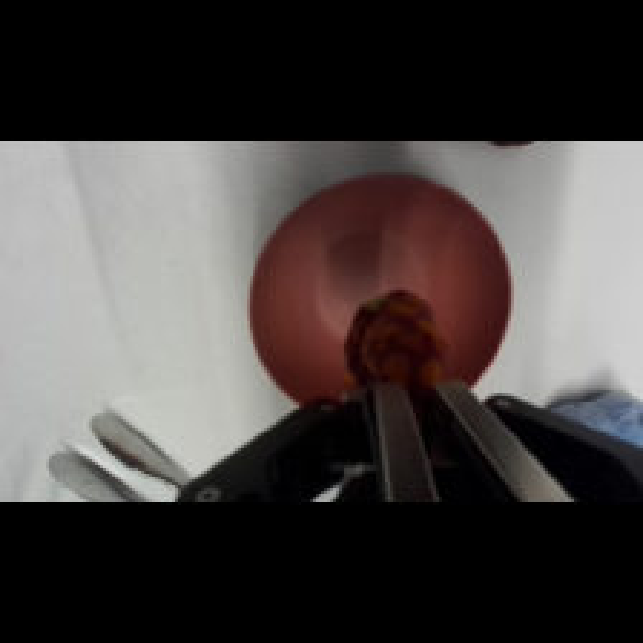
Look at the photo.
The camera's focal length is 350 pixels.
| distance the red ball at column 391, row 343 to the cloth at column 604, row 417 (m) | 0.259 |
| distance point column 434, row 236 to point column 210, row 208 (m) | 0.169 |
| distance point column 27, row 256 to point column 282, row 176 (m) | 0.211 |
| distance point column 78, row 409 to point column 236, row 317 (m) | 0.172 |
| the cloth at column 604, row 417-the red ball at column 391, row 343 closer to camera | red ball |
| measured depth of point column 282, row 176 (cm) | 25.7 |
